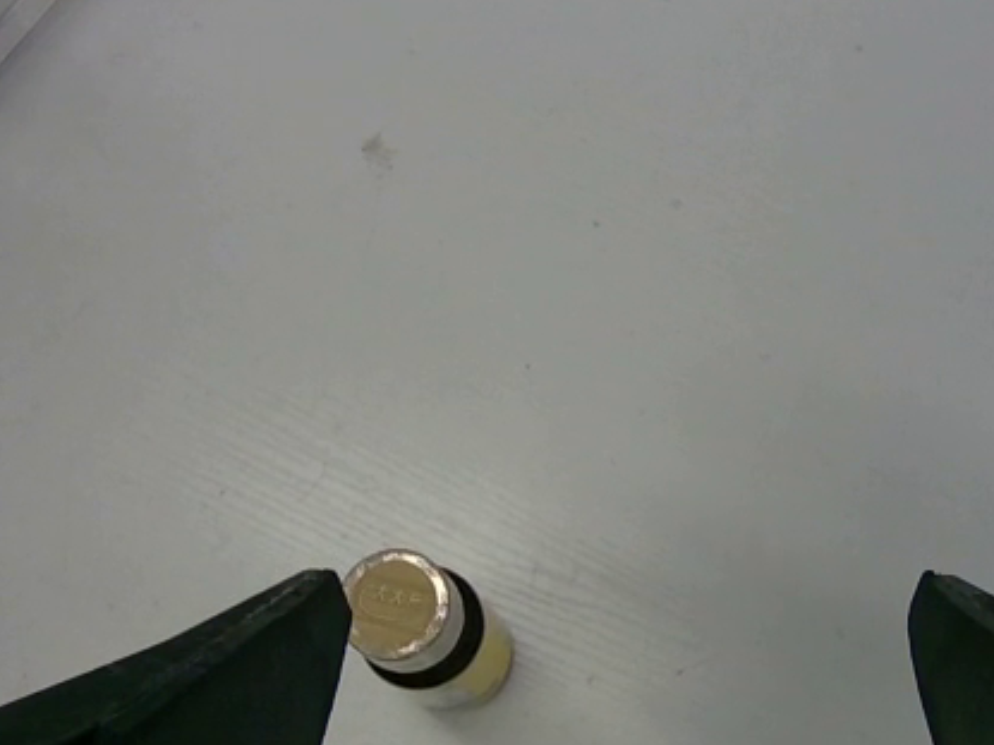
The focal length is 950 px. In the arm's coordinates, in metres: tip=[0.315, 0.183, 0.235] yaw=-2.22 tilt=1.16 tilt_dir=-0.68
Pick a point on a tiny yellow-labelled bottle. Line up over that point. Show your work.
Tiny yellow-labelled bottle: pixel (425, 631)
Where the gripper would land: (588, 688)
Error right in the image ≈ -0.043 m
Error up in the image ≈ 0.004 m
Image right, in the arm's axes = (cos(yaw), sin(yaw)) = (cos(-2.22), sin(-2.22)) = (-0.605, -0.797)
Image up, in the arm's axes = (-sin(yaw), cos(yaw)) = (0.797, -0.605)
Move = error right × image right + error up × image up = -0.043 × (-0.605, -0.797) + 0.004 × (0.797, -0.605) = (0.029, 0.032) m
New position = tip + move = (0.315, 0.183) + (0.029, 0.032) = (0.344, 0.215) m
Length of the move = √(0.029² + 0.032²) = 0.043 m
Lined up before moving (within 0.02 m)? 0.043 ≥ 0.02, so no
